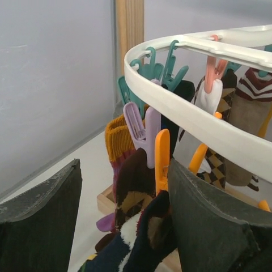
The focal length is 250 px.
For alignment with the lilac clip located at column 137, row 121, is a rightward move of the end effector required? yes
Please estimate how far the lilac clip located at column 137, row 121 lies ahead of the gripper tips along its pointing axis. 0.058 meters
